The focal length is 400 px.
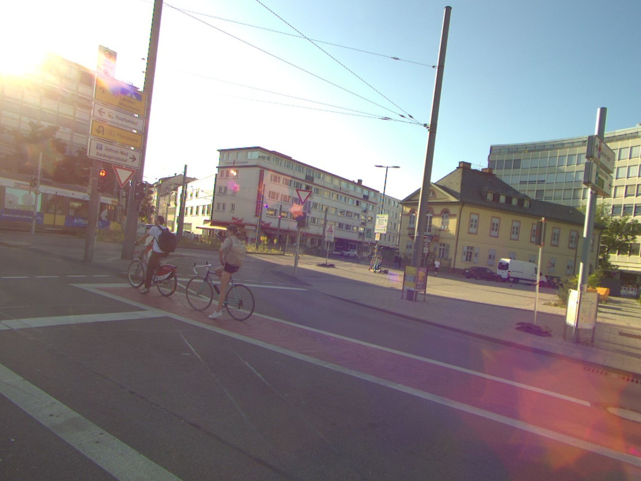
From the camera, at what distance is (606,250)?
69.2 meters

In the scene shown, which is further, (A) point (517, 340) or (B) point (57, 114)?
(B) point (57, 114)

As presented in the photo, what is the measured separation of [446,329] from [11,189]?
93.8ft

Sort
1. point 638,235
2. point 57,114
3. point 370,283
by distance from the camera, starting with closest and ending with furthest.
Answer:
point 370,283
point 57,114
point 638,235

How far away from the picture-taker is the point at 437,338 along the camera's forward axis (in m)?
8.59

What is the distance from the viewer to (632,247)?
5853 cm

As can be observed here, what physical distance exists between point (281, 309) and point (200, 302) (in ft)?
7.40

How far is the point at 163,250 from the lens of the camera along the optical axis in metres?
9.03

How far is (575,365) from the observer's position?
7.82 meters

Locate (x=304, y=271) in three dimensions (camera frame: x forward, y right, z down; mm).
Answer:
(24213, -995, 1835)

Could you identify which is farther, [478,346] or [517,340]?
[517,340]

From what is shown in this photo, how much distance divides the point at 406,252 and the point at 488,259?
427 inches

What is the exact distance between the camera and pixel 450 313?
12.6 m

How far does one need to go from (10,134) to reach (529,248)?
63.0 meters

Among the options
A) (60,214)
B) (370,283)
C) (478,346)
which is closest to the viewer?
(478,346)

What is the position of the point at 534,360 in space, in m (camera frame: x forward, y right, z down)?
(7.75, 4.27, 2.29)

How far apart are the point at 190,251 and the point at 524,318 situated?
21866mm

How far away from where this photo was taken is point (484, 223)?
169ft

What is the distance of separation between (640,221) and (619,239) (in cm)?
961

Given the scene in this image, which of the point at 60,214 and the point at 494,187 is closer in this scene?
the point at 60,214

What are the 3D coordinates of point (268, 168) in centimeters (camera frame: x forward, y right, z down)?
(6770, -877, -1176)

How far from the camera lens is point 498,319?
40.3 ft

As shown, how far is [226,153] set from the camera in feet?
232
